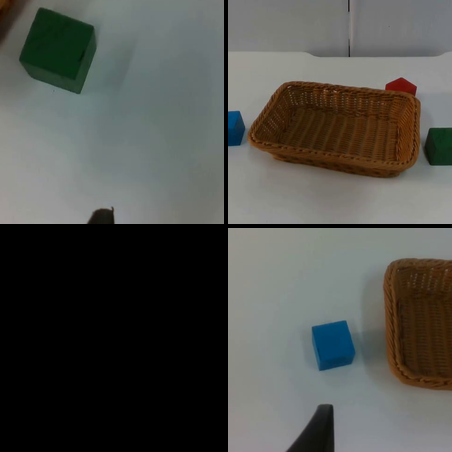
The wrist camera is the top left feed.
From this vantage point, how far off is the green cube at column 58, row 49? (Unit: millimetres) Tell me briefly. Looking through the camera, the green cube at column 58, row 49 is about 299 mm away.
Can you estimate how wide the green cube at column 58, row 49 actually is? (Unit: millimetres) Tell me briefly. The green cube at column 58, row 49 is approximately 63 mm in width.
